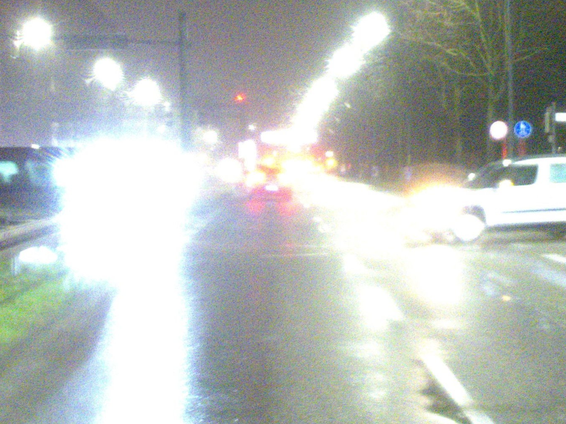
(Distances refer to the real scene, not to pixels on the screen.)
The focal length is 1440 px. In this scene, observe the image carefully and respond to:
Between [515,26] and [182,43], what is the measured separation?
17.1 m

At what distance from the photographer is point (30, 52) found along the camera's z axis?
4572 cm

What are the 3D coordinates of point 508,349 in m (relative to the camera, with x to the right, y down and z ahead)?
(1.90, 1.15, 12.12)

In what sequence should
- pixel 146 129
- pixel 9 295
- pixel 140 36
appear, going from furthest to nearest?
pixel 140 36 > pixel 146 129 > pixel 9 295

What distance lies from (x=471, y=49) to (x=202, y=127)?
1811cm

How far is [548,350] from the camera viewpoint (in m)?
12.1

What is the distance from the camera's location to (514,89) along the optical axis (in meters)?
52.6

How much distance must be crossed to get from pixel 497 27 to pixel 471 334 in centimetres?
4574

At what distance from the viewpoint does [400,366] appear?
442 inches

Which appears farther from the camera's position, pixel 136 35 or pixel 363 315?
pixel 136 35

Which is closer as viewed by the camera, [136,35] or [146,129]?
[146,129]

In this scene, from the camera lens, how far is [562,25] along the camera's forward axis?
2115 inches

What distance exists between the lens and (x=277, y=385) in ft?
34.4

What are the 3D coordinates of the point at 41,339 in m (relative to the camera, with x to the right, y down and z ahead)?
(-1.99, 1.05, 11.90)

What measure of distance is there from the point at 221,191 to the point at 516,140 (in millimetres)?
14850

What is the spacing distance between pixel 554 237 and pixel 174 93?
54.8 ft

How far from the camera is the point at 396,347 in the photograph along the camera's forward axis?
40.6ft

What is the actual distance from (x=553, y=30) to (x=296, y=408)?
48.5m

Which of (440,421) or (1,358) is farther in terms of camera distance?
(1,358)

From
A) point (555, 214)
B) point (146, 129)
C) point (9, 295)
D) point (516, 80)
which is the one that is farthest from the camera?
point (516, 80)

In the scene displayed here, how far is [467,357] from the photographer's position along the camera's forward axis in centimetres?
1190

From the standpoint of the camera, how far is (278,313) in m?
14.9

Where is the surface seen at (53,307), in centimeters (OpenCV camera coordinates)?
(-219, 91, 1380)
